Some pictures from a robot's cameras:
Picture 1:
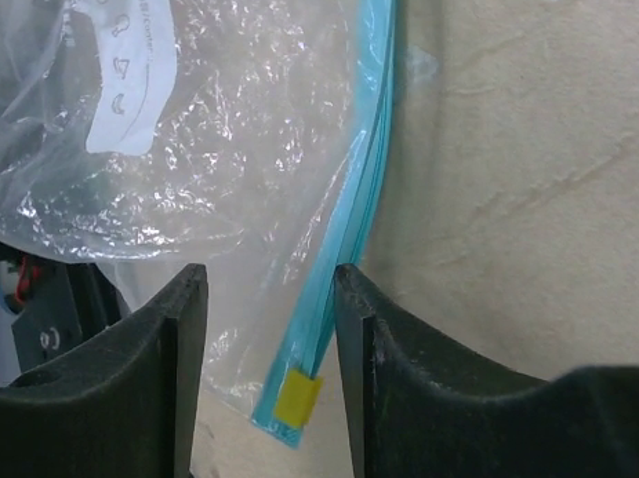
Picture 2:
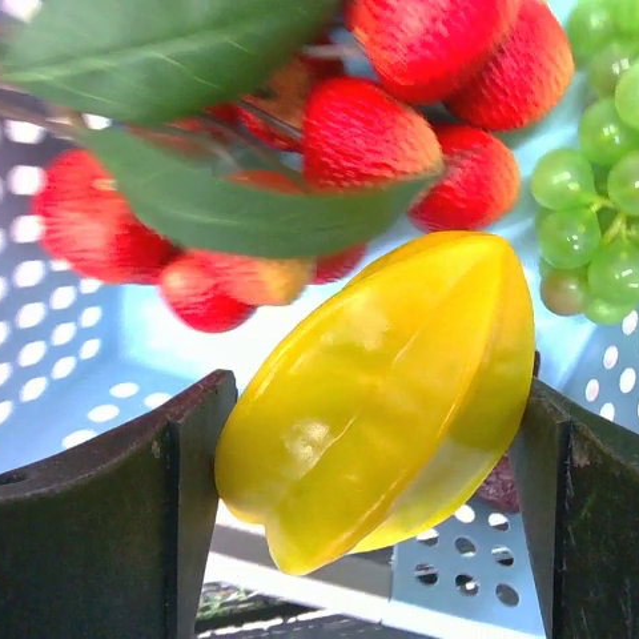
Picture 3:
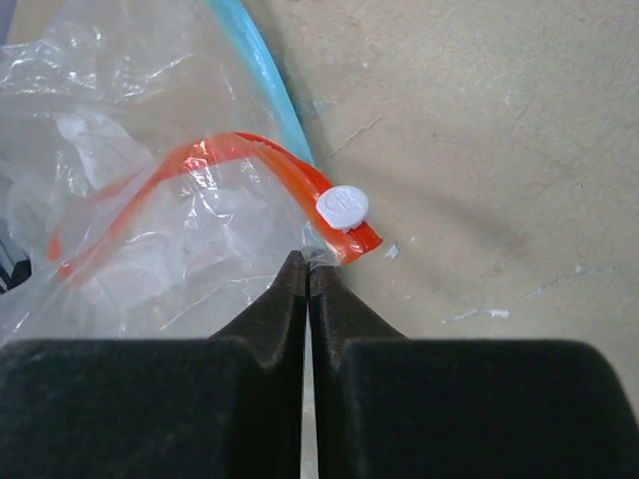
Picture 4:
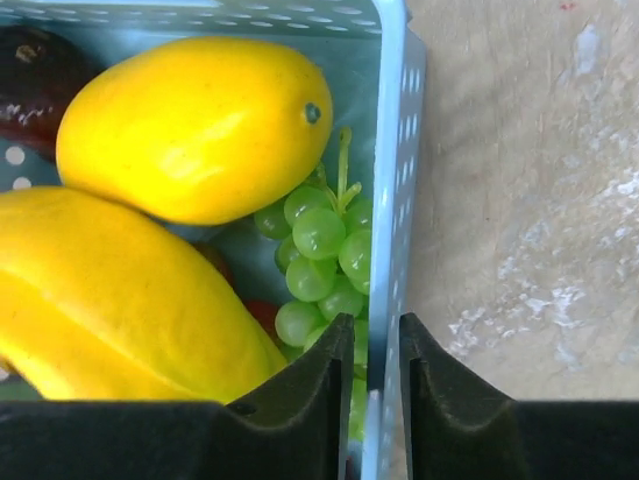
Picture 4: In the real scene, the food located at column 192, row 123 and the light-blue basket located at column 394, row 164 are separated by 7.5 centimeters, point to point.
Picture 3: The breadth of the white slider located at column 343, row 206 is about 1.4 centimeters.
